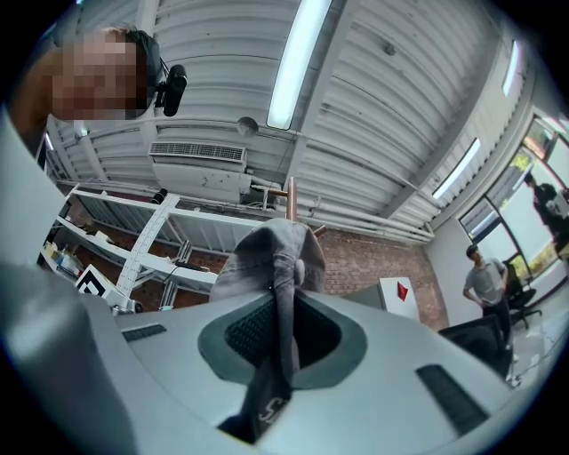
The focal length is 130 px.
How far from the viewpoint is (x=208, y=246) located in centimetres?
129.0

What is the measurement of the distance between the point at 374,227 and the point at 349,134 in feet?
4.968

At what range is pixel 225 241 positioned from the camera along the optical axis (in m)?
1.185

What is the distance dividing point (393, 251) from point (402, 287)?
1585 millimetres

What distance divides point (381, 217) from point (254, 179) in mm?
2346

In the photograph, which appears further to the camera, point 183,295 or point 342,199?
point 342,199

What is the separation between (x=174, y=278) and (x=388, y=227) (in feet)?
9.953

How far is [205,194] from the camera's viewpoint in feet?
5.300

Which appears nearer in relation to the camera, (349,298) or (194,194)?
(349,298)

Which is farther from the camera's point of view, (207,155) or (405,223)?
(405,223)

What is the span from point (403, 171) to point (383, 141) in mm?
657

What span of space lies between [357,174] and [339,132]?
68.7cm

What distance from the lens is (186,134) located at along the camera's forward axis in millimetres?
1270

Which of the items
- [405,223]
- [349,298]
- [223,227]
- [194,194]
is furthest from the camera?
[405,223]

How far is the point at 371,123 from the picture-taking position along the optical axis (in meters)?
1.170

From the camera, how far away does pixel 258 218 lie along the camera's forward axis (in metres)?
1.874

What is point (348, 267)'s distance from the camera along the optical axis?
170.7 cm

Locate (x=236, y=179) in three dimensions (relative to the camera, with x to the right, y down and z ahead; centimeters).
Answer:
(-58.0, -53.6, 146.6)

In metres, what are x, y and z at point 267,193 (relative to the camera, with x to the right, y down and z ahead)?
(-0.224, -0.380, 1.575)

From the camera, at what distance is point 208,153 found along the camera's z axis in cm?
125.7

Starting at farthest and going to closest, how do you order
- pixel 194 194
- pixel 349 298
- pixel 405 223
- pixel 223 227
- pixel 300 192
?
pixel 405 223, pixel 300 192, pixel 194 194, pixel 349 298, pixel 223 227

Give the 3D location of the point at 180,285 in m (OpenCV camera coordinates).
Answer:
(-0.997, 0.574, 1.009)

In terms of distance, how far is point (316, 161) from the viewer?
1626mm
